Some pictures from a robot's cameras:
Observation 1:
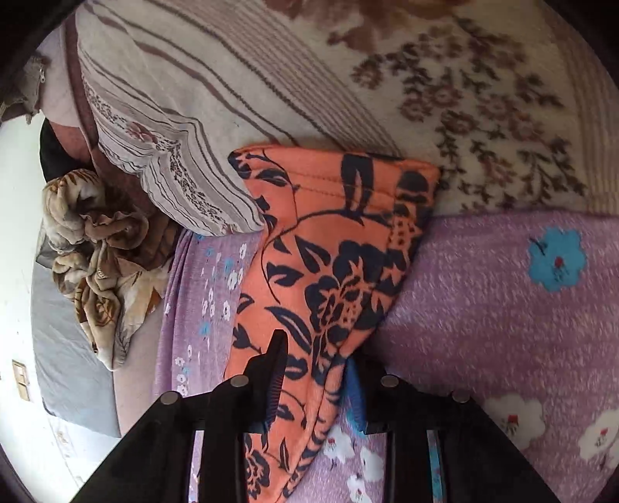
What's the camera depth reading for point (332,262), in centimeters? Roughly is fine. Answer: 11 centimetres
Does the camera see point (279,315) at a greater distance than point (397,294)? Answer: Yep
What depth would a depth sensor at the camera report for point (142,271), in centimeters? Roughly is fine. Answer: 41 centimetres
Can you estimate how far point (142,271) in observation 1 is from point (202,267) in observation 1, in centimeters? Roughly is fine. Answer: 16 centimetres
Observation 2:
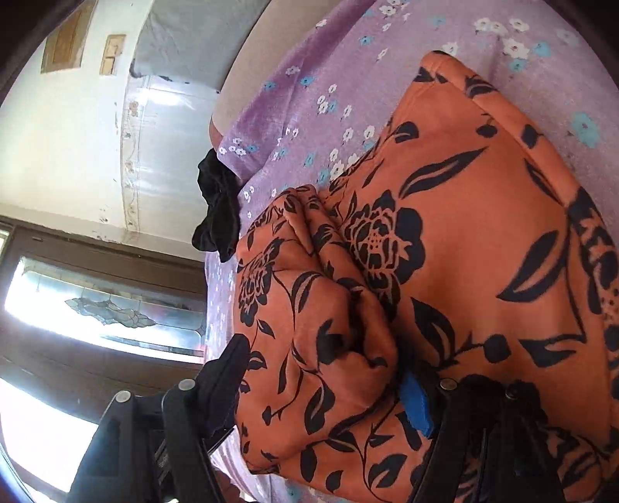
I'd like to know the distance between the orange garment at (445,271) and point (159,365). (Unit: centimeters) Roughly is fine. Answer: 124 centimetres
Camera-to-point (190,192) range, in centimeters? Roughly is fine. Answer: 95 centimetres
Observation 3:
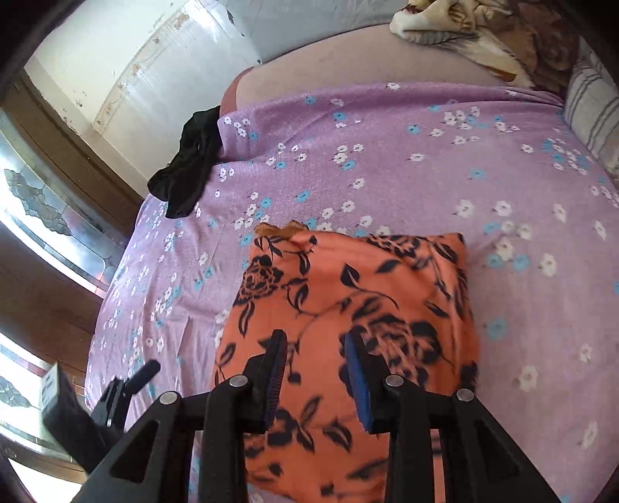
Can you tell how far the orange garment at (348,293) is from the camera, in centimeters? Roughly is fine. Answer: 20 centimetres
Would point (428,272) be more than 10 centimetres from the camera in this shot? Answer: Yep
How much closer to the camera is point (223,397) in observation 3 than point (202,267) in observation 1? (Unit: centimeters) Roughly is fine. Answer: 33 centimetres
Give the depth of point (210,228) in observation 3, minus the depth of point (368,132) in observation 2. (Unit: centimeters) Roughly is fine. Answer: 24 centimetres
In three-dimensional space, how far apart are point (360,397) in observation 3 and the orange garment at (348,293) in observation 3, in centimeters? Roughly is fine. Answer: 13 centimetres
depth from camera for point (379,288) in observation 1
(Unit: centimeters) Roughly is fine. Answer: 10 centimetres
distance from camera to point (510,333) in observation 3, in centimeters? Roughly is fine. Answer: 15 centimetres
